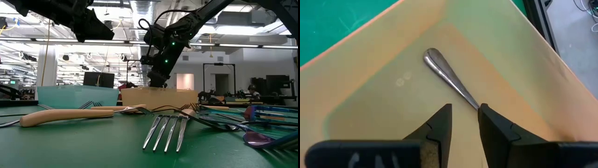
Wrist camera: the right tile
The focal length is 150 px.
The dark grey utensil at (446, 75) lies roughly 7 cm from the fingertips.
